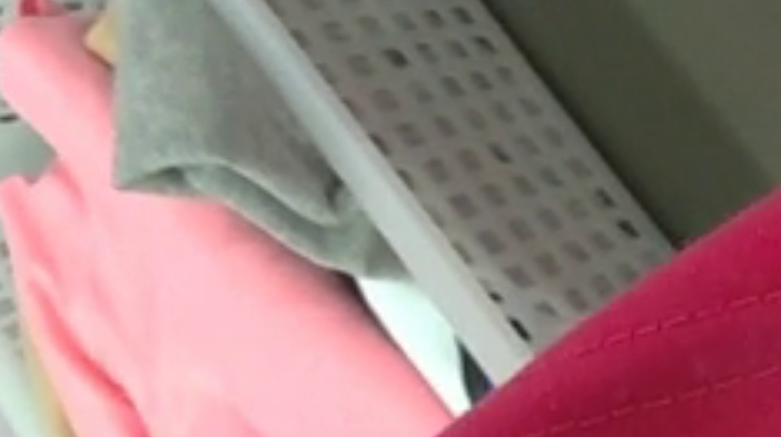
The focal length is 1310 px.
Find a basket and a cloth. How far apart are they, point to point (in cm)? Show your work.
Basket: pixel (355, 11), depth ≈ 31.8 cm
Cloth: pixel (205, 128), depth ≈ 27.0 cm
Difference in the image plane ≈ 4.9 cm
Depth difference = 31.8 - 27.0 = 4.8 cm
Total distance = √(difference in the image plane² + depth difference²) = √(4.9² + 4.8²) = 6.9 cm
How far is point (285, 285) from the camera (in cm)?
31.6
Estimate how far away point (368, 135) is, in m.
0.293
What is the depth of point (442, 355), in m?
0.301
